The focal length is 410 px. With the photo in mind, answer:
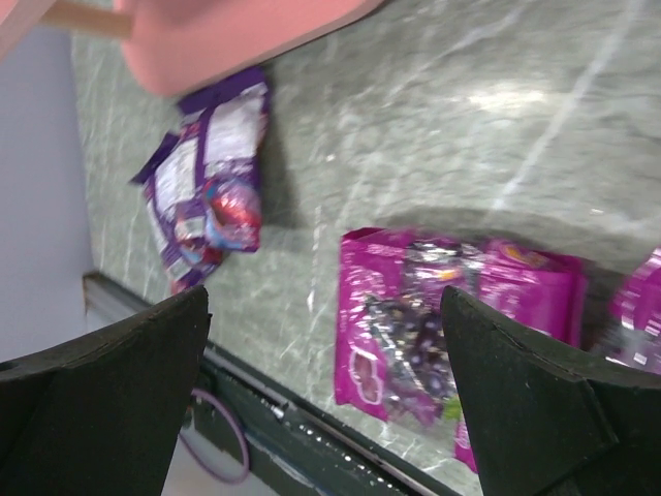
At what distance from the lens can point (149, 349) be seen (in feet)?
0.333

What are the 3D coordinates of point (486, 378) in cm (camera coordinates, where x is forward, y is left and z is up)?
(10.1, -3.7, -3.3)

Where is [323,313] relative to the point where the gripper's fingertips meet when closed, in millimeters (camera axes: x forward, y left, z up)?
(243, 9, -47)

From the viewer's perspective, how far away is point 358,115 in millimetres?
326

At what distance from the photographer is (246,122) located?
366mm

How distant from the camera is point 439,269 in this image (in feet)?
0.825

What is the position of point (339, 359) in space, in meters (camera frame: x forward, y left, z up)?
(0.293, -0.001, -0.082)

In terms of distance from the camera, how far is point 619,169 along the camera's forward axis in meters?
0.229

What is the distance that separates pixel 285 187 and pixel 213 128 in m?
0.088

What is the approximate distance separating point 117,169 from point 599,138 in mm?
599

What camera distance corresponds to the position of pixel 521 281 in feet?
0.729

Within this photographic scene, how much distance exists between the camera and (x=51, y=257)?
0.687m

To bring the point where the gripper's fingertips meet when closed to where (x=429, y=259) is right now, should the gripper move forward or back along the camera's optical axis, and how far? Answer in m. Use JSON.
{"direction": "forward", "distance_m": 0.105}

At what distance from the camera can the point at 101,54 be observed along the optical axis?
1.818 ft

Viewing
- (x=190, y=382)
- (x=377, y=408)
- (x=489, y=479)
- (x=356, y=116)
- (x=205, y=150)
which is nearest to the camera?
(x=489, y=479)

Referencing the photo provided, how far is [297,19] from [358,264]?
0.640 feet

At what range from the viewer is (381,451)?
15.09 inches

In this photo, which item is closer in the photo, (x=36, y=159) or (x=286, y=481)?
(x=286, y=481)

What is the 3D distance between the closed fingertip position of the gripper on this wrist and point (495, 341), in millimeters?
69

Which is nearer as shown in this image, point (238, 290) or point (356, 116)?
point (356, 116)

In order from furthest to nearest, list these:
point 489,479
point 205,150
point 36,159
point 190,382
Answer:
1. point 36,159
2. point 205,150
3. point 190,382
4. point 489,479

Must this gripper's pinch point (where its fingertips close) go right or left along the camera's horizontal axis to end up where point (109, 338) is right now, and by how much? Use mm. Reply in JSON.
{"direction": "left", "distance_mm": 47}

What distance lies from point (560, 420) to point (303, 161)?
32.9cm

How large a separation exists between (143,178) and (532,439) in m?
0.527

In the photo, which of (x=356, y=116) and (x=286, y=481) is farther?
(x=286, y=481)

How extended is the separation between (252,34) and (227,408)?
0.437 metres

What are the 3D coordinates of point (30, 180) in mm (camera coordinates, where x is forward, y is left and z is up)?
(633, 486, 103)
